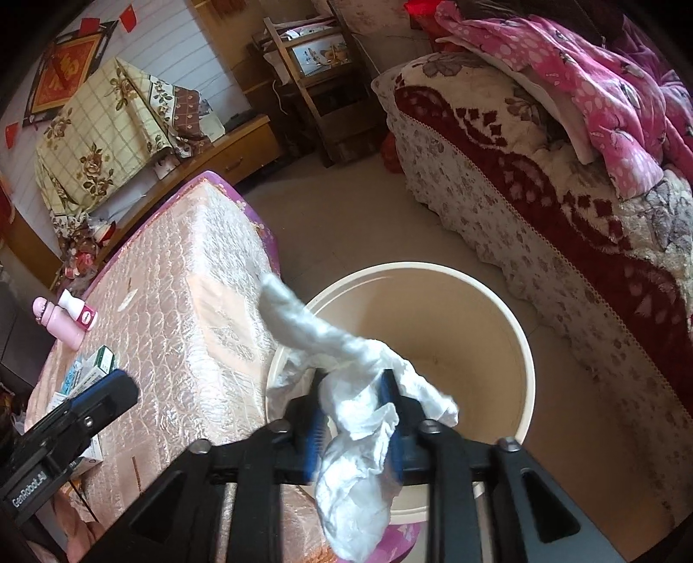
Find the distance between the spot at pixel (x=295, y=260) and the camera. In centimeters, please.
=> Approximately 95.0 centimeters.
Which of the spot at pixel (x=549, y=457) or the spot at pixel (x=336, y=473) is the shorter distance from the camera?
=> The spot at pixel (x=336, y=473) is closer.
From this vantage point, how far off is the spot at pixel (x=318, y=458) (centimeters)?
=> The spot at pixel (x=318, y=458) sits about 7.2 centimeters away.
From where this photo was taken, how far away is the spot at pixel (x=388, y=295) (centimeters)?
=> Roughly 31.9 centimeters.
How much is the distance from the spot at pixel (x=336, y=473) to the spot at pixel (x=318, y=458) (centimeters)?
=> About 0.9 centimeters, straight-line.
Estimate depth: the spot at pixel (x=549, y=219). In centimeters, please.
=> Maybe 28.9 centimeters.
